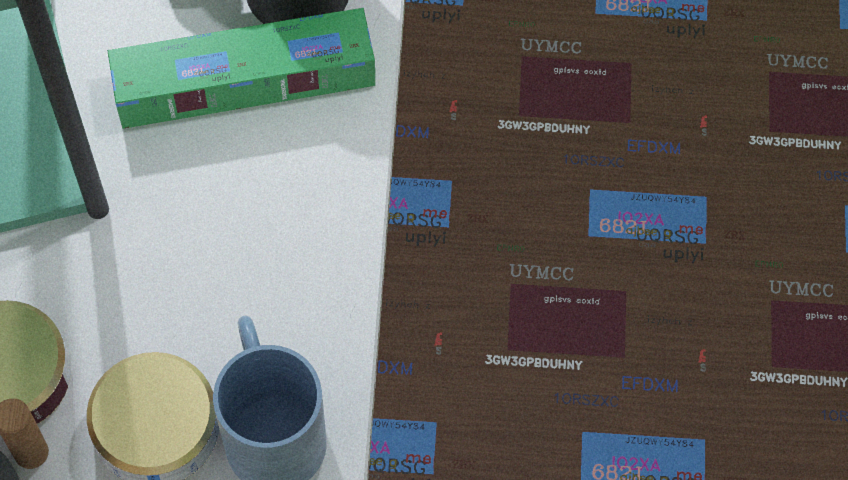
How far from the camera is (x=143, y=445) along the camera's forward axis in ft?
4.178

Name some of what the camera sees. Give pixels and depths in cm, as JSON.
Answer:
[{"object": "can", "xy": [153, 418], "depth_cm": 128.1}, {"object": "mug", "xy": [270, 411], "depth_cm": 131.7}]

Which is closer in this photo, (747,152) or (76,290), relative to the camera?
(76,290)

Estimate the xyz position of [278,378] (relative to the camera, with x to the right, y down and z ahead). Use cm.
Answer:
(-9.5, 9.1, 128.6)

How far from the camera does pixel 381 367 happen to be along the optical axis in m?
2.145

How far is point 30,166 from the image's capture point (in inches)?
54.24

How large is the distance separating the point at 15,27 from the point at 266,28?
186mm

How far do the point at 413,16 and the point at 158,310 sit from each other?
1.039 meters

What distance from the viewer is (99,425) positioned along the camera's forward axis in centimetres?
127.9

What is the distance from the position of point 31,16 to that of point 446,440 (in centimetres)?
107.7

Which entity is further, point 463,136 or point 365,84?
point 463,136

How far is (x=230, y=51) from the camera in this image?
1388 mm

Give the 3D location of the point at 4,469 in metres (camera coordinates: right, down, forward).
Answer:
(-0.268, 0.146, 1.252)

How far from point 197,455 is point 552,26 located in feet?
3.795

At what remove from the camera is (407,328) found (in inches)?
85.20

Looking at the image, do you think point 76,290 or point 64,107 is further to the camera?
point 76,290

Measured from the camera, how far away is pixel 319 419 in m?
1.234

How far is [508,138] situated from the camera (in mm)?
2261
